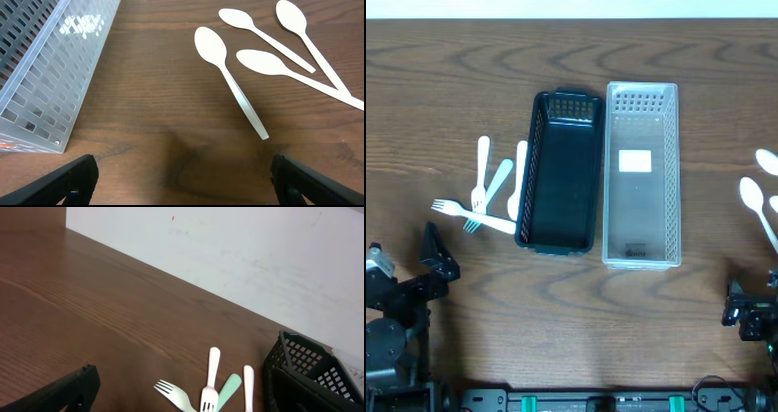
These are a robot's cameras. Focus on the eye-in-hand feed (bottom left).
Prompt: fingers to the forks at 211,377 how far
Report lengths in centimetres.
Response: approximately 25.9 cm

